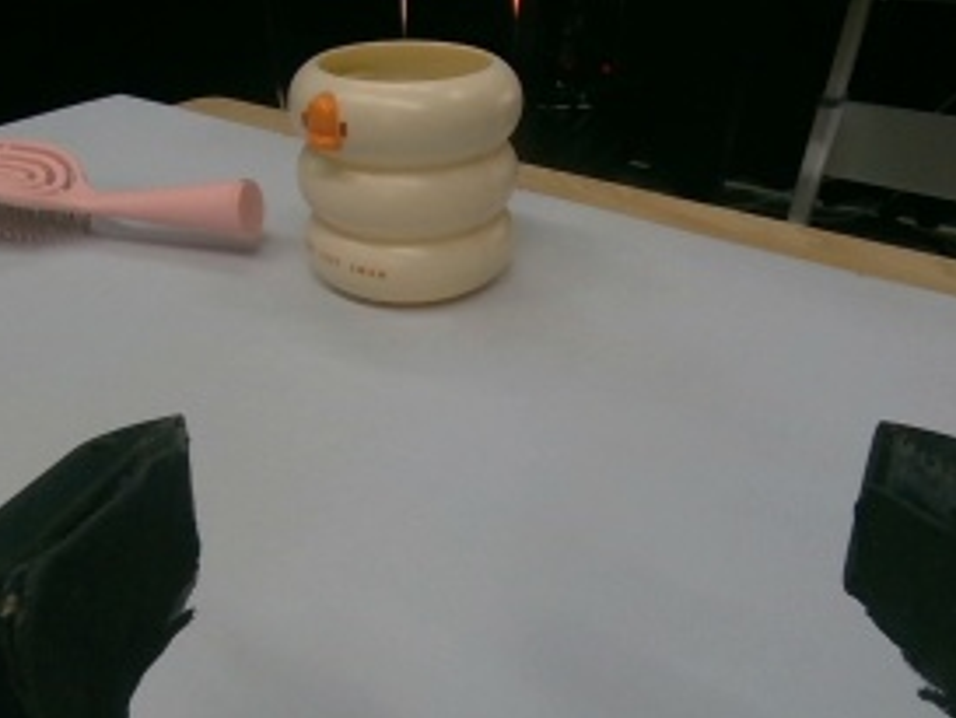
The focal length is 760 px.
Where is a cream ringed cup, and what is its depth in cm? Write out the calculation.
Position in the image: (407, 155)
Edge pixels: (299, 171), (516, 171)
Size in the image = 516 - 299 = 217 px
Real size ~ 9.6 cm
Depth = focal length * real size / size in the image = 760 * 9.6 / 217 = 33.6 cm
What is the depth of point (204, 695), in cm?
19.6
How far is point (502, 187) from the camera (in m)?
0.339
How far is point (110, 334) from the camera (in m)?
0.337
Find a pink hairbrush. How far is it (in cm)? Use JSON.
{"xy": [61, 190], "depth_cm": 40.2}
